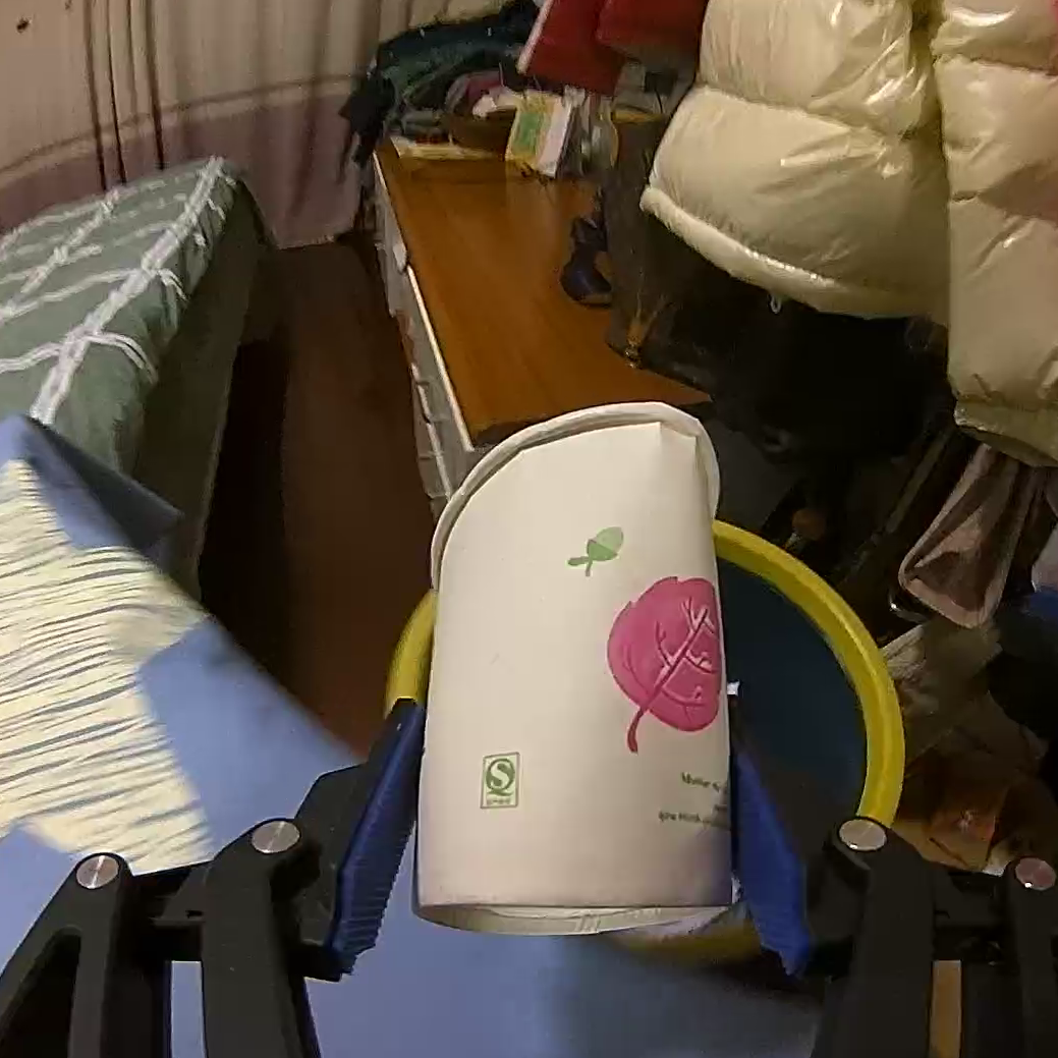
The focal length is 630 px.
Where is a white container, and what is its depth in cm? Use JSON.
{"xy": [572, 804], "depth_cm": 8.1}
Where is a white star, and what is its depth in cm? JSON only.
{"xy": [41, 703], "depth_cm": 17.7}
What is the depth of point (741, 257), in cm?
36.0
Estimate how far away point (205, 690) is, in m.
0.196
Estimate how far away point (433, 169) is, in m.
1.325
